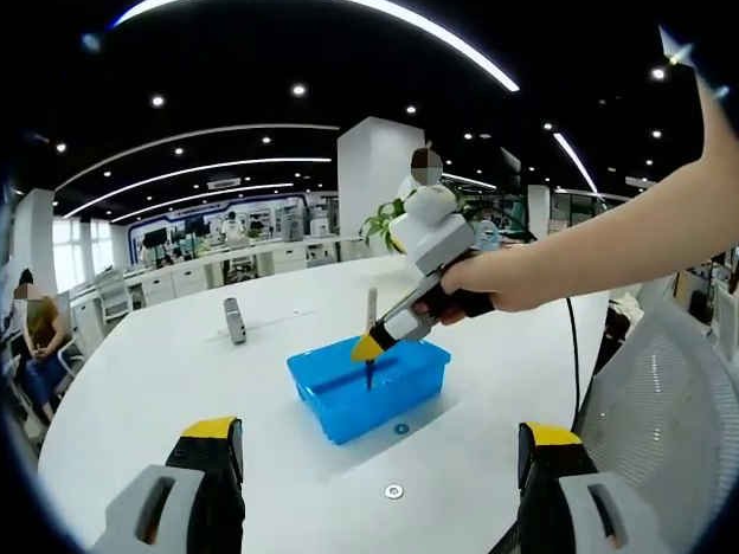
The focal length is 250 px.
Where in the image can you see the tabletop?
(145, 386)

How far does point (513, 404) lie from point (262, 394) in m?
0.33

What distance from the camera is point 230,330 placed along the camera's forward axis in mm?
427

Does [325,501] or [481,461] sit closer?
[325,501]

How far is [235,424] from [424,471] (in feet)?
0.58

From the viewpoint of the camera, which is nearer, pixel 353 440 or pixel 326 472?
pixel 326 472

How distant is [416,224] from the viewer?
226mm

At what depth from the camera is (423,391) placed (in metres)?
0.27

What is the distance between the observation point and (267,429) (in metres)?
0.23

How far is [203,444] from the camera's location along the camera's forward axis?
59 mm

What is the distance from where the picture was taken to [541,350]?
0.34 meters

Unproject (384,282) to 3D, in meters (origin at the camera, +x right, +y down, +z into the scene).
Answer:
(0.050, 0.018, 0.841)

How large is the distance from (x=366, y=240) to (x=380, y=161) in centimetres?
248.2

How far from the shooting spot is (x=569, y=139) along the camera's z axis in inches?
94.62

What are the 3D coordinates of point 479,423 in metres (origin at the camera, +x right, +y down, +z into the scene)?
(0.118, 0.157, 0.219)

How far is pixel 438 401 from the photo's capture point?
265mm

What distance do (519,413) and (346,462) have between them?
20.0 centimetres

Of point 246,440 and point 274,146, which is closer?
point 246,440
